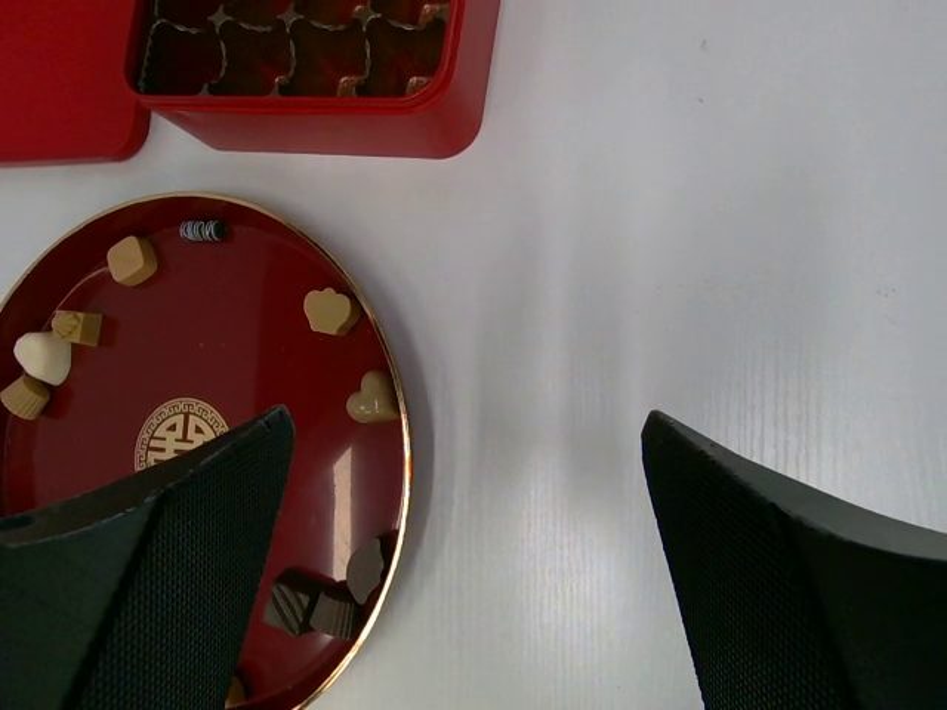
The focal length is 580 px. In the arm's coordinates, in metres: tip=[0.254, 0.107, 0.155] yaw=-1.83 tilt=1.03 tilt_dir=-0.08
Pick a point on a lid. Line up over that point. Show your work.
Lid: pixel (70, 110)
Where the gripper would land: (552, 426)
Offset right in the picture ≈ -0.320 m
Offset up in the picture ≈ 0.211 m
Picture right, in the arm's axes = (cos(yaw), sin(yaw)) = (cos(-1.83), sin(-1.83)) = (-0.256, -0.967)
Picture up, in the arm's axes = (-sin(yaw), cos(yaw)) = (0.967, -0.256)
Move = offset right × picture right + offset up × picture up = -0.320 × (-0.256, -0.967) + 0.211 × (0.967, -0.256) = (0.286, 0.255) m
Goal = tip + move = (0.254, 0.107) + (0.286, 0.255) = (0.540, 0.362) m
Length of the move = √(0.286² + 0.255²) = 0.383 m
Lined up before the move (within 0.02 m)? 0.383 ≥ 0.02, so no
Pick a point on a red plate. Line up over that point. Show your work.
Red plate: pixel (215, 333)
Where the gripper would land: (552, 426)
Offset right in the picture ≈ -0.195 m
Offset up in the picture ≈ 0.054 m
Picture right, in the arm's axes = (cos(yaw), sin(yaw)) = (cos(-1.83), sin(-1.83)) = (-0.256, -0.967)
Picture up, in the arm's axes = (-sin(yaw), cos(yaw)) = (0.967, -0.256)
Move = offset right × picture right + offset up × picture up = -0.195 × (-0.256, -0.967) + 0.054 × (0.967, -0.256) = (0.102, 0.175) m
Goal = tip + move = (0.254, 0.107) + (0.102, 0.175) = (0.356, 0.282) m
Length of the move = √(0.102² + 0.175²) = 0.203 m
Lined up before the move (within 0.02 m)? 0.203 ≥ 0.02, so no
